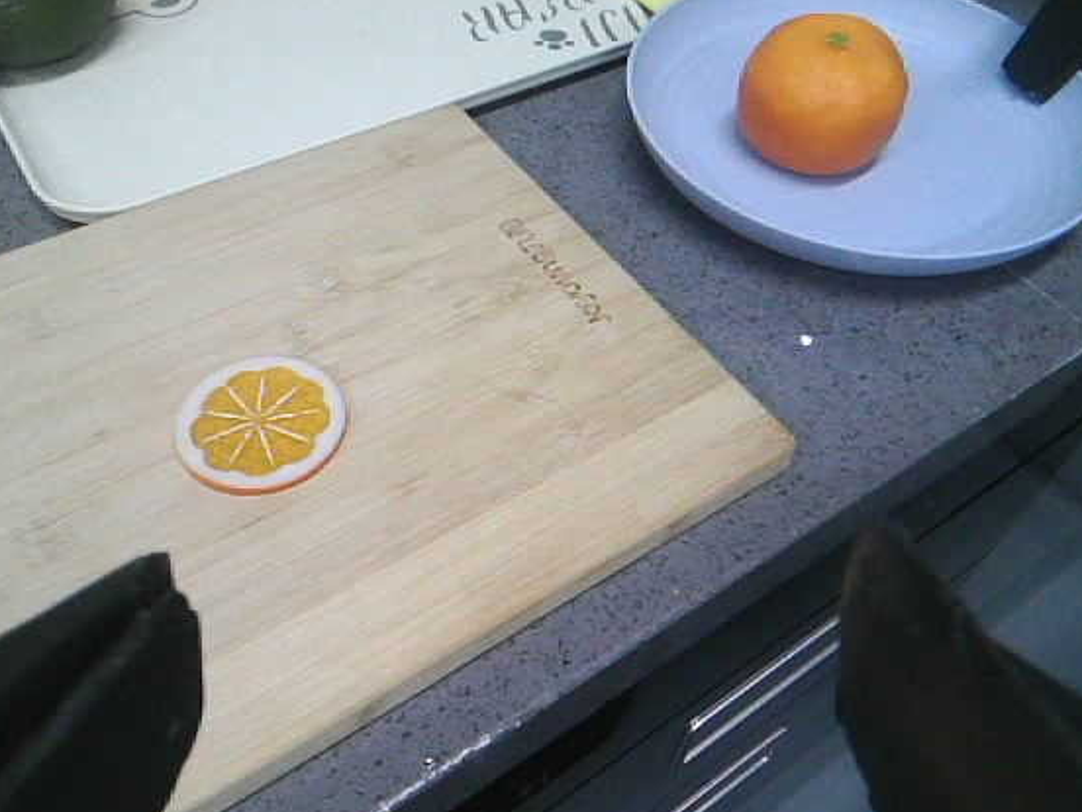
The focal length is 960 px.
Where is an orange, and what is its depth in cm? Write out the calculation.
Pixel: (824, 83)
Edge pixels: (739, 94), (906, 94)
Size in pixels = 906 - 739 = 167 px
Actual size: about 7.2 cm
Distance = focal length * actual size / size in pixels = 960 * 7.2 / 167 = 41.4 cm
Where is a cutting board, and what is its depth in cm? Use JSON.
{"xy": [540, 426], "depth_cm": 34.4}
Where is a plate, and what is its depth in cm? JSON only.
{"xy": [984, 175], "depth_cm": 45.2}
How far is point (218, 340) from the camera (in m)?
0.36
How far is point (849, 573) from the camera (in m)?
0.10
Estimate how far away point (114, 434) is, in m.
0.33
